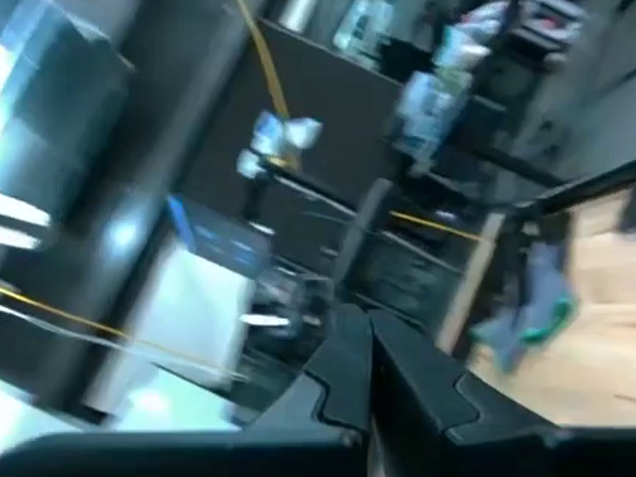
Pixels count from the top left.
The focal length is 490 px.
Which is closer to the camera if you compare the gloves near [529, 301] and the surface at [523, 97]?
It looks like the gloves near [529, 301] is nearer.
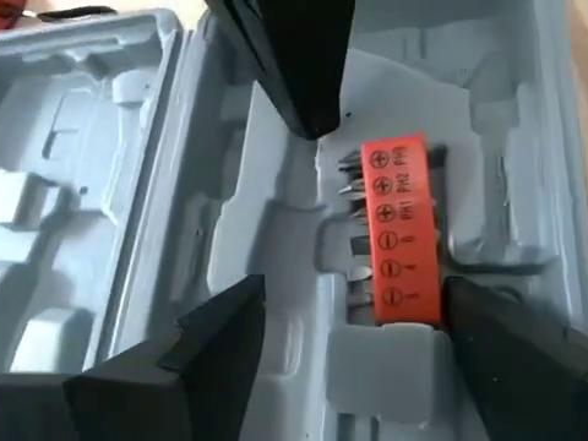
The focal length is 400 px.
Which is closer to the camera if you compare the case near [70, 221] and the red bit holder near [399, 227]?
It looks like the red bit holder is nearer.
